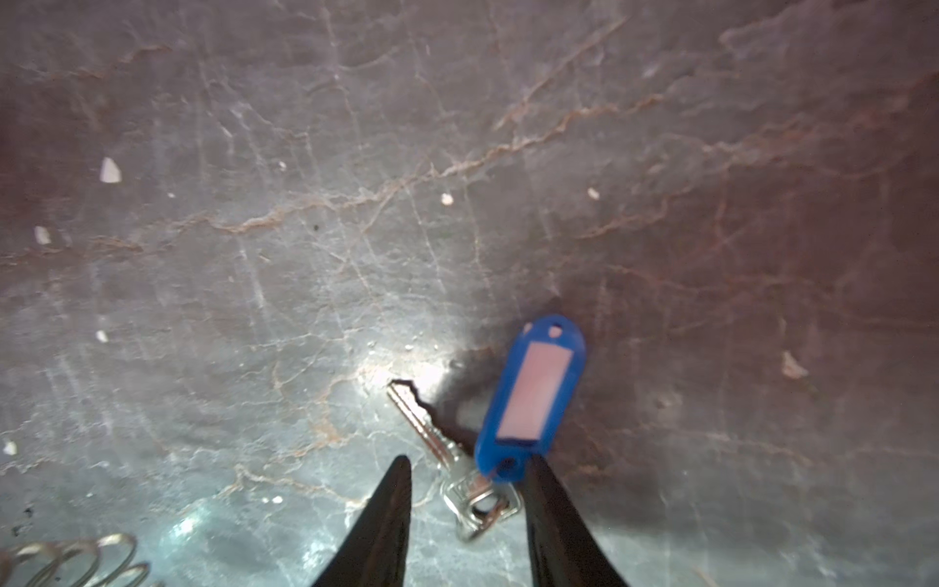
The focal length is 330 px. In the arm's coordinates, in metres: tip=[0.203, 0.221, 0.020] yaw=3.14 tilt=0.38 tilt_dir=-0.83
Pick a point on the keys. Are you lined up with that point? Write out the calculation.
Keys: at (534, 397)
Going straight down, the gripper lands at: (470, 462)
Error right in the image ≈ 0.019 m
Error up in the image ≈ 0.022 m
Image right, in the arm's axes = (cos(yaw), sin(yaw)) = (cos(3.14), sin(3.14)) = (-1.000, 0.002)
Image up, in the arm's axes = (-sin(yaw), cos(yaw)) = (-0.002, -1.000)
Move = error right · image right + error up · image up = 0.019 · (-1.000, 0.002) + 0.022 · (-0.002, -1.000) = (-0.019, -0.022) m
New position = tip + move = (0.203, 0.221) + (-0.019, -0.022) = (0.184, 0.199) m
Distance to move = √((-0.019)² + (-0.022)²) = 0.029 m
Lined up (within 0.02 m)? 0.029 ≥ 0.02, so no
